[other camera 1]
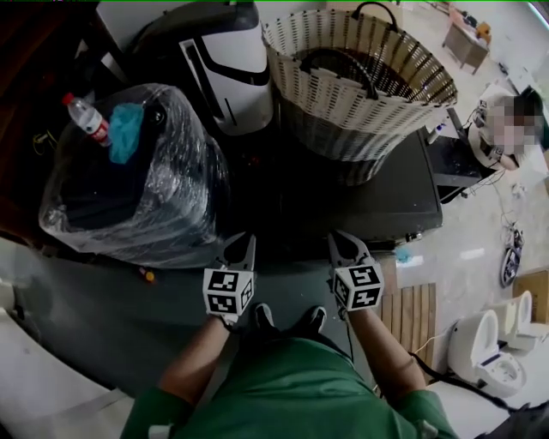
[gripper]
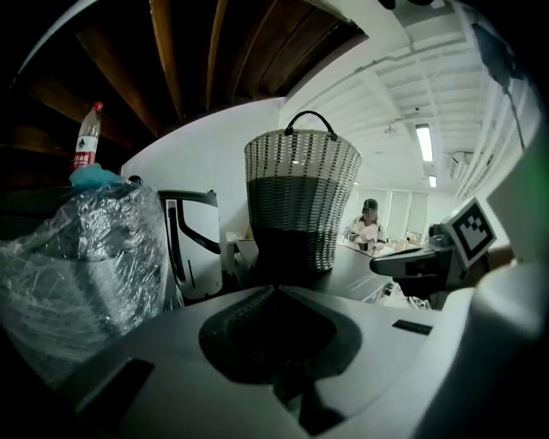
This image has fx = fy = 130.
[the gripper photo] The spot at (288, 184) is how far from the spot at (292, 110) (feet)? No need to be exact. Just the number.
6
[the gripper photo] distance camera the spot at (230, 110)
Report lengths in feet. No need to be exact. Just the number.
4
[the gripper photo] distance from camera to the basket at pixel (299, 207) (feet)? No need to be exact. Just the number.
1
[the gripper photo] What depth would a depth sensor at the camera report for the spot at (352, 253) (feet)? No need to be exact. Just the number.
2
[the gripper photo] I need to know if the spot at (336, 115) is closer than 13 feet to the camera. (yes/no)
yes
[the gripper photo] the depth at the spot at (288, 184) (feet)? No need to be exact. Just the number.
1
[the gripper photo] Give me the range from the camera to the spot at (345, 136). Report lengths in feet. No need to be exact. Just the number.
7
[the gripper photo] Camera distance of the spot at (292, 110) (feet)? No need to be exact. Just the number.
5
